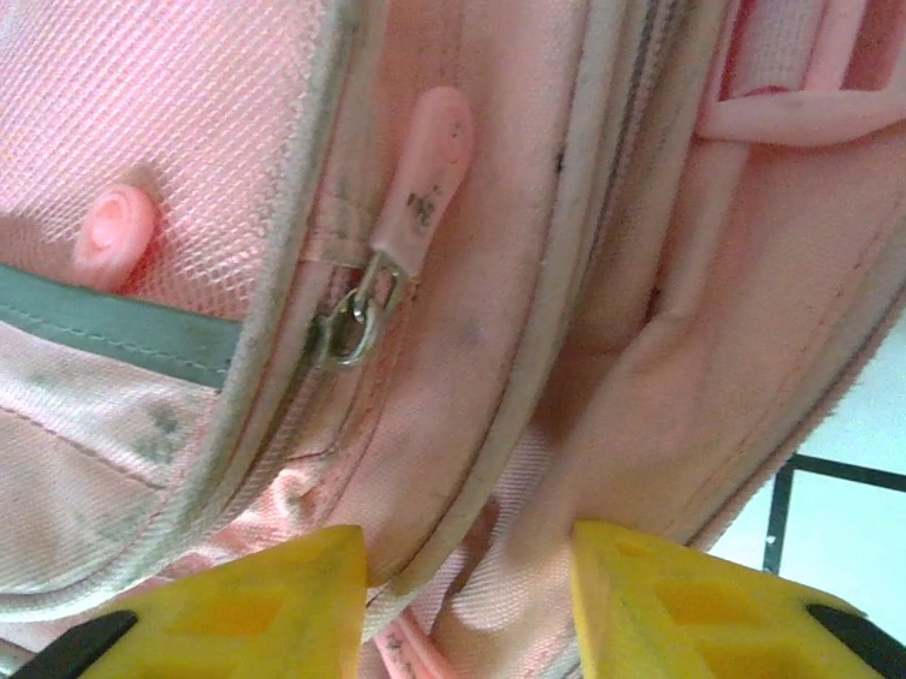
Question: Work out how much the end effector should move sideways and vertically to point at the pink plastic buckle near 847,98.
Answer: To center the pink plastic buckle near 847,98 on the tool axis, the gripper moves 2.3 in right and 2.7 in up.

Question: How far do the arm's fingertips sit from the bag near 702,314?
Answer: The straight-line distance between the gripper tips and the bag is 2.3 in.

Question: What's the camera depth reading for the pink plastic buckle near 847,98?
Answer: The pink plastic buckle near 847,98 is at a depth of 3.3 in.

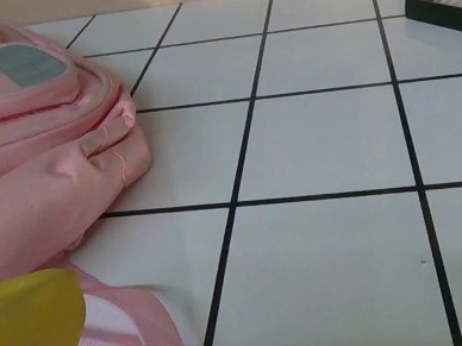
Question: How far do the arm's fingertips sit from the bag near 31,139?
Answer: The straight-line distance between the gripper tips and the bag near 31,139 is 7.7 in.

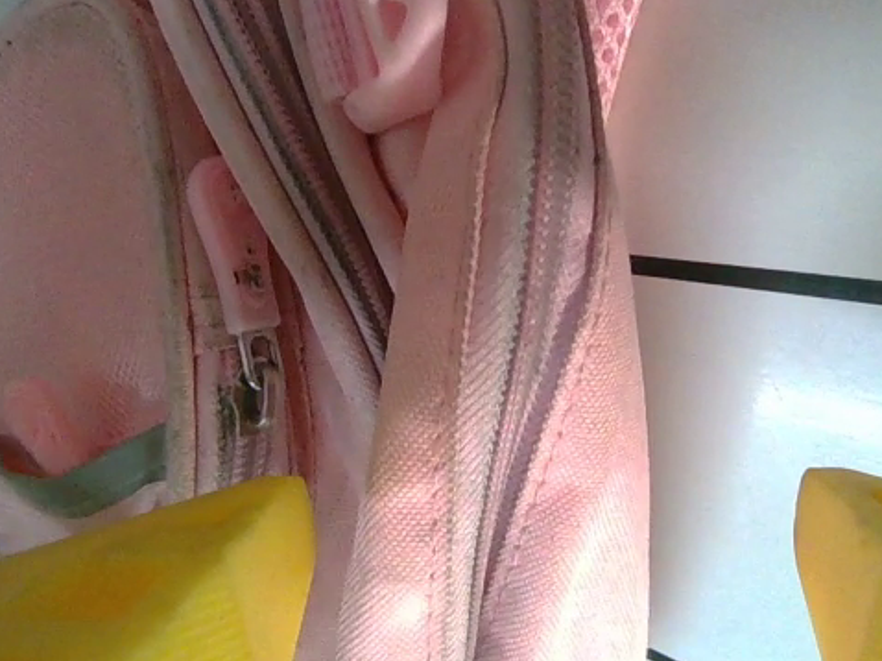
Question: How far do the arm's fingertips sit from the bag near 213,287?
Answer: The straight-line distance between the gripper tips and the bag is 2.5 in.

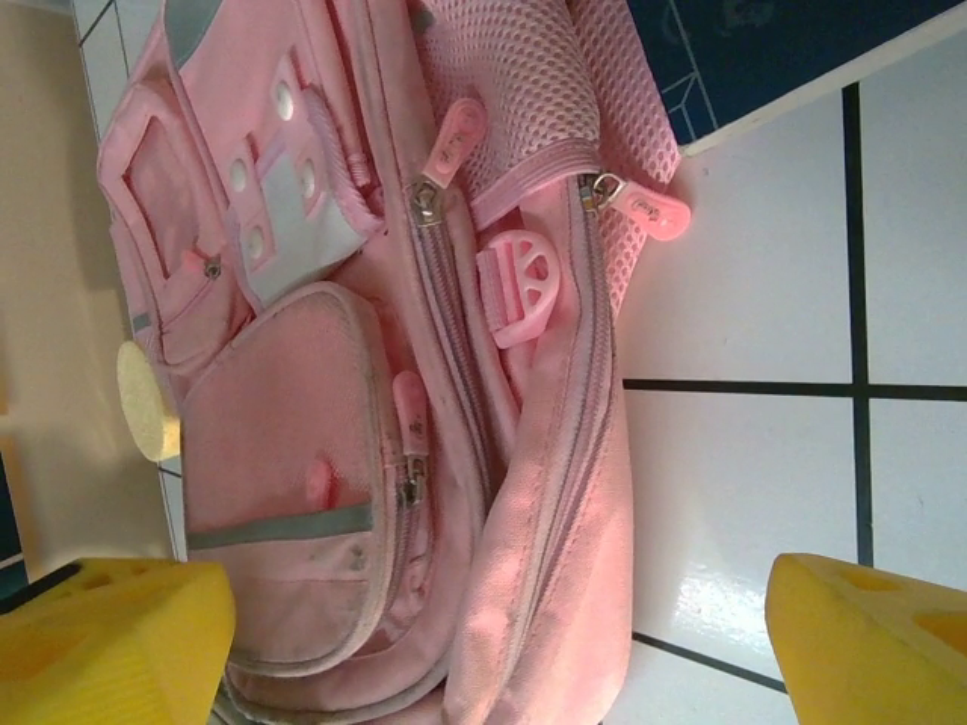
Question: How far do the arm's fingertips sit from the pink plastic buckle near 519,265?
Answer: The straight-line distance between the gripper tips and the pink plastic buckle near 519,265 is 4.2 in.

